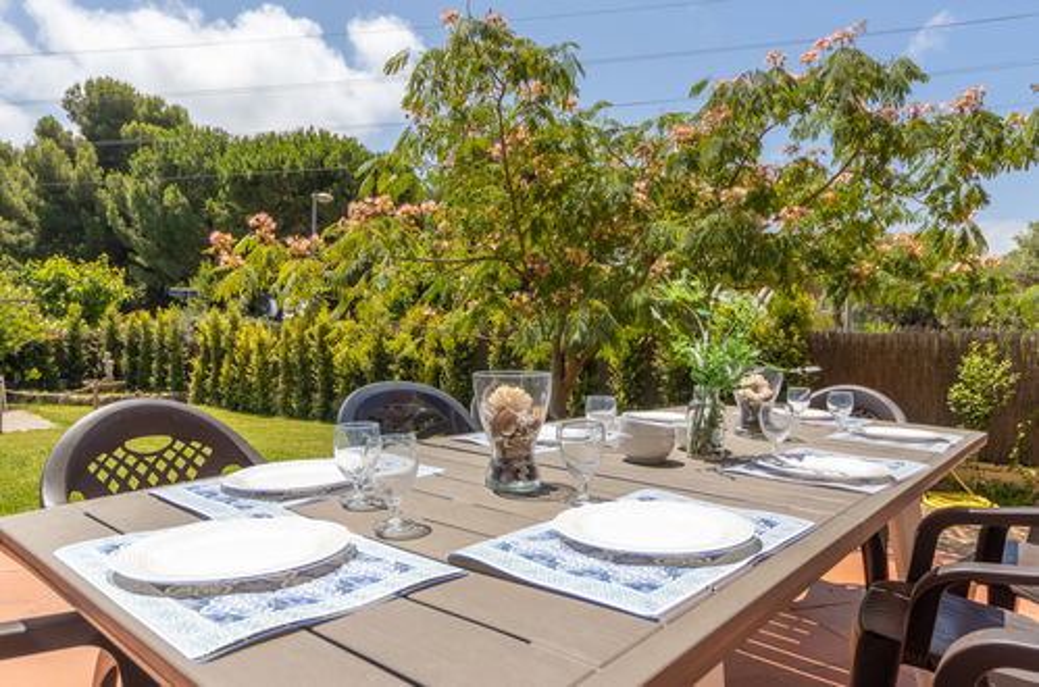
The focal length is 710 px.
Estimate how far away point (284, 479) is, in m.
1.519
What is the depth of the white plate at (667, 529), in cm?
115.3
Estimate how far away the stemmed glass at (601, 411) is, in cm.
220.9
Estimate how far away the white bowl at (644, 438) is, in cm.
182.4
